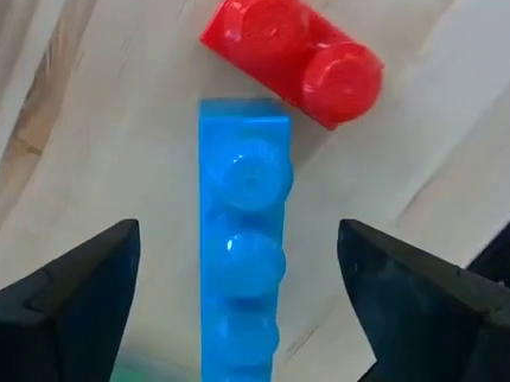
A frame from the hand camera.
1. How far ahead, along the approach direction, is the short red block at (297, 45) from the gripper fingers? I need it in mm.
The short red block at (297, 45) lies ahead of the gripper tips, along the gripper axis, by 32 mm.
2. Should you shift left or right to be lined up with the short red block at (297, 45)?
The lateral correction needed for the short red block at (297, 45) is to the right.
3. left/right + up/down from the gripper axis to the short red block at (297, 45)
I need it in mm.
To line the gripper up with the short red block at (297, 45) in its own frame, it should move 18 mm to the right and 51 mm up.
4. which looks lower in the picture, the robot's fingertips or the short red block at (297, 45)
In the picture, the robot's fingertips appear lower than the short red block at (297, 45).
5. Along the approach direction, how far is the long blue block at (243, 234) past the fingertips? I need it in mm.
Looking down the gripper's axis, the fingertips are behind the long blue block at (243, 234) by 15 mm.
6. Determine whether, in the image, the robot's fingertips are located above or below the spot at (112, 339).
In the image, the robot's fingertips are above the spot at (112, 339).
